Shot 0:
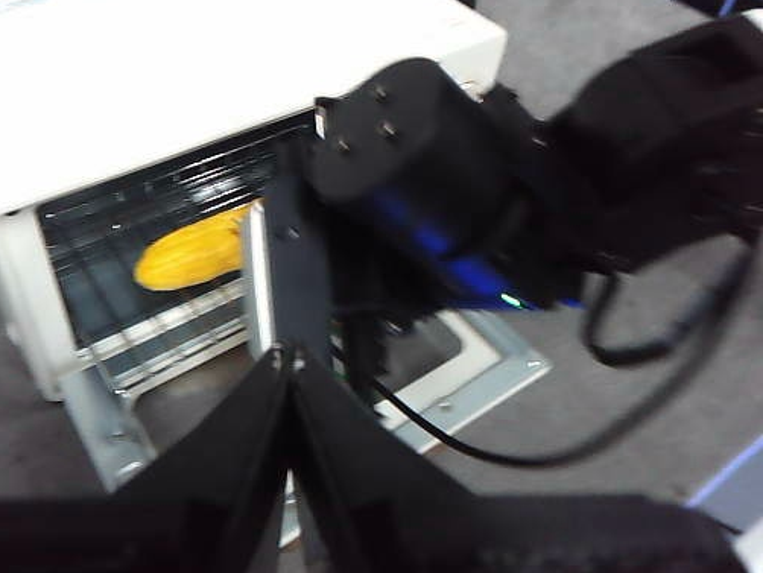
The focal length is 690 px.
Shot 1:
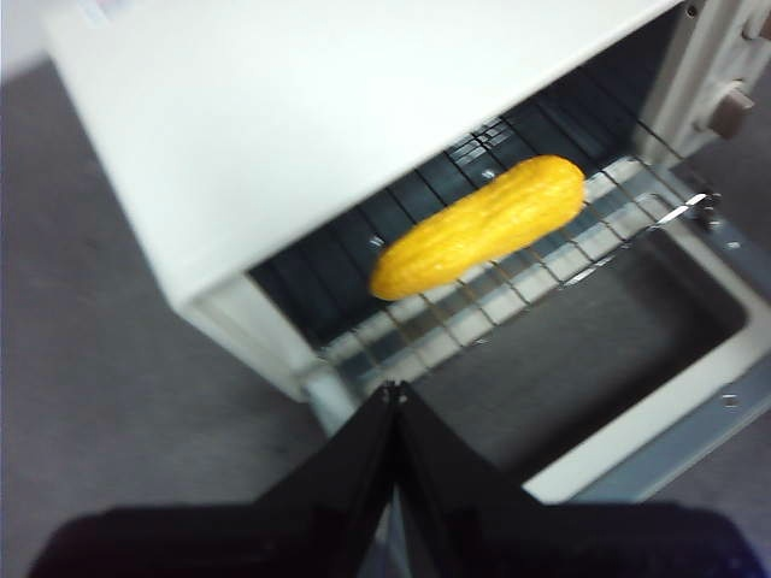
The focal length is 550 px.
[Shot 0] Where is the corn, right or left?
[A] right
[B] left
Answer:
B
